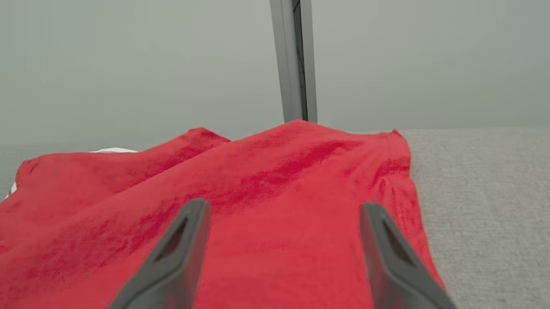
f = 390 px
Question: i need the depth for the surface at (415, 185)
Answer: 11.6 in

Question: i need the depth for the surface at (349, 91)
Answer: 26.9 in

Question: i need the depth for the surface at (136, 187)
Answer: 10.9 in

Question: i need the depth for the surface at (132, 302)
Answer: 2.8 in

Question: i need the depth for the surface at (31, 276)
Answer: 9.0 in

